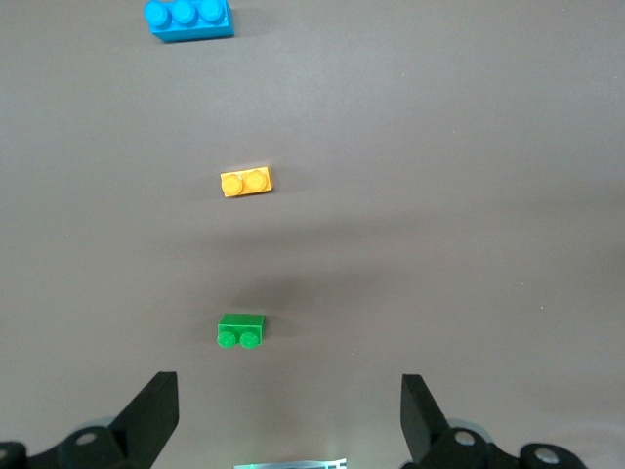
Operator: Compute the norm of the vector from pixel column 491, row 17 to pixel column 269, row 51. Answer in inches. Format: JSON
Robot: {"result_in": 11.5}
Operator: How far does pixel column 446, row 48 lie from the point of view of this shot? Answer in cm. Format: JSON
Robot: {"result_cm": 49.5}
